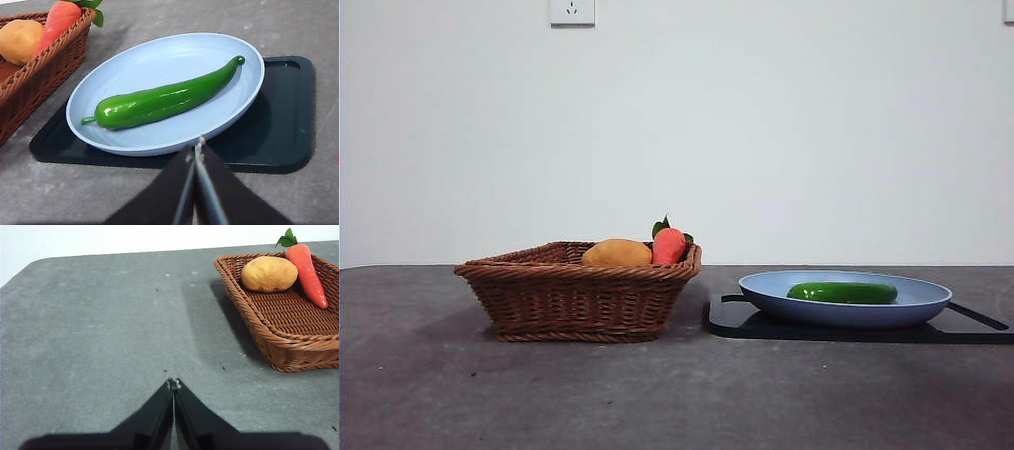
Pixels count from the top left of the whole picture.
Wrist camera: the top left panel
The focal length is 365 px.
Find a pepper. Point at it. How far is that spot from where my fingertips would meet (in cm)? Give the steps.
Where the fingertips would meet: pixel (195, 153), depth ≈ 13.4 cm
Pepper: pixel (164, 100), depth ≈ 33.8 cm
Ahead = object depth − fingertip depth = 33.8 − 13.4 = 20.4 cm
Right of the fingertips ≈ -2.8 cm
Down from the fingertips ≈ -0.9 cm
Straight-line distance = √(ahead² + right² + down²) = √(20.4² + (-2.8)² + (-0.9)²) = 20.6 cm
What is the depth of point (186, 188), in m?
0.10
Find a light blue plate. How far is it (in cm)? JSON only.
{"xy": [173, 61], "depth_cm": 43.6}
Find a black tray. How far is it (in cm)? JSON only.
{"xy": [285, 125], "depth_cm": 31.5}
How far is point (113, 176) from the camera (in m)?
0.31
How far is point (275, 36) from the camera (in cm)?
45.9
